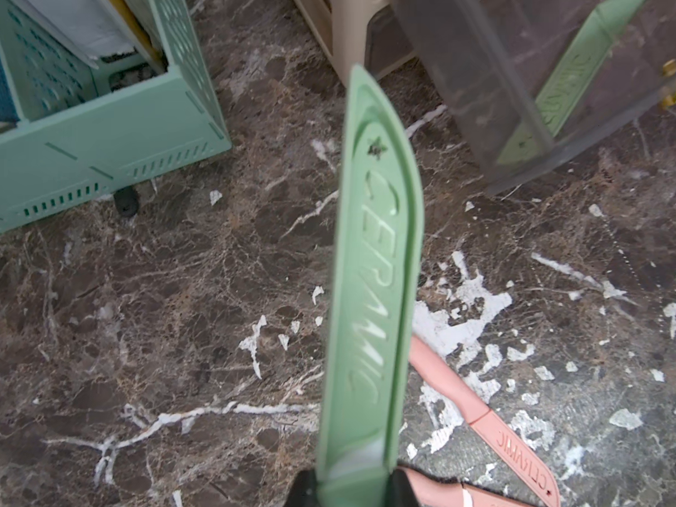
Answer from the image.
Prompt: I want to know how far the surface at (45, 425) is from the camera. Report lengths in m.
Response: It's 0.270 m away.

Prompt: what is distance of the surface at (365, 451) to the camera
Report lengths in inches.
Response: It's roughly 3.2 in from the lens.

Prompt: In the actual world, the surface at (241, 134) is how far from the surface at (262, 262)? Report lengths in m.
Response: About 0.092 m, straight-line.

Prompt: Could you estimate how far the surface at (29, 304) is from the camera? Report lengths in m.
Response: Close to 0.279 m.

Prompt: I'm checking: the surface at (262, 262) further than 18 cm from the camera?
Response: yes

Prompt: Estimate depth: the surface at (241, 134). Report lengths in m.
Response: Roughly 0.289 m.

